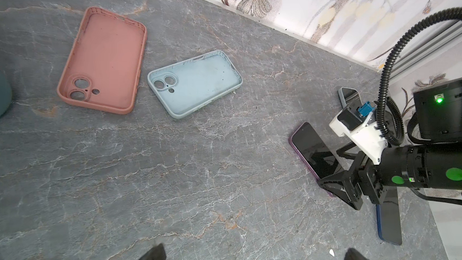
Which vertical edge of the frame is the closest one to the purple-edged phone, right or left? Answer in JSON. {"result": "right"}
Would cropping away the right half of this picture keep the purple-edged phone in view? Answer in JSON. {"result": "no"}
